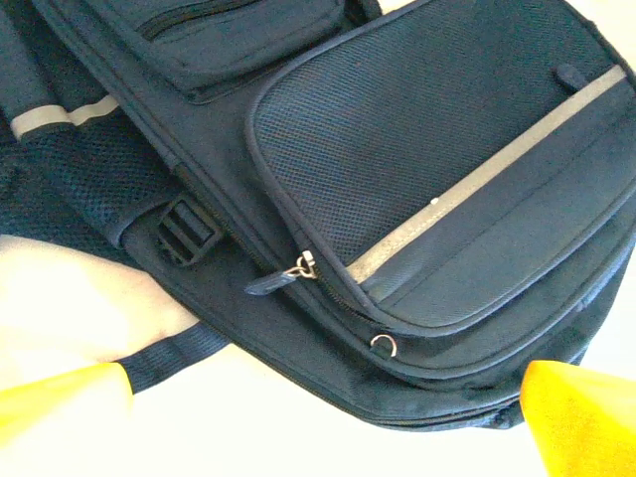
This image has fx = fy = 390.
Measure the sideways offset of the large dark navy cloth backpack at 427,149 from the jaws.
Answer:
5.4 cm right
If the gripper moves 28 cm in the direction it points, is it still short of the large dark navy cloth backpack at 427,149, or not? Reply YES or NO.
Answer:
NO
Looking through the wrist camera, do I go up or down to face the large dark navy cloth backpack at 427,149 head-on?
Answer:
up
